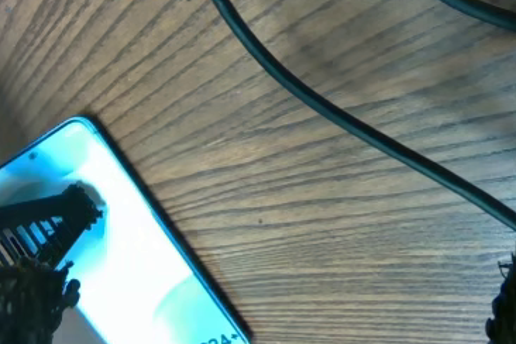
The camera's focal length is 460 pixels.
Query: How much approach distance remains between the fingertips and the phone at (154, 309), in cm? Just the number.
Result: 12.0
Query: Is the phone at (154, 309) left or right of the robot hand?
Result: left
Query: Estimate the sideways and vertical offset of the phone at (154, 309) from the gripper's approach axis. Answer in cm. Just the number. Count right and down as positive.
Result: (-7.5, 13.8)
